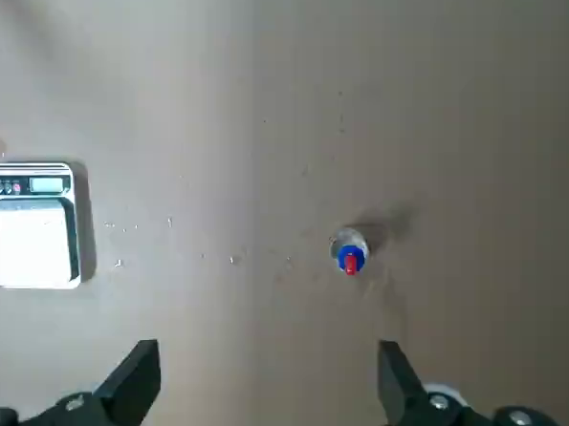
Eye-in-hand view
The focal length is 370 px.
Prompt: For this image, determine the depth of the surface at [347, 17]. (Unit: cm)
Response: 53.8 centimetres from the camera.

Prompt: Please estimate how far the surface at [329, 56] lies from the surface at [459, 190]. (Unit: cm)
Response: Approximately 28.1 centimetres.

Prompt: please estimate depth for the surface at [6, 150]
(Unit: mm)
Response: Looks like 613 millimetres.

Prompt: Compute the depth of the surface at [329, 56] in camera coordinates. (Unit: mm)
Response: About 548 millimetres from the camera.

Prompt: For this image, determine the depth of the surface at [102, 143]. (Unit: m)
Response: Depth: 0.597 metres.

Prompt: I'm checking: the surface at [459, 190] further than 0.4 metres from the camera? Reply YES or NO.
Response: YES

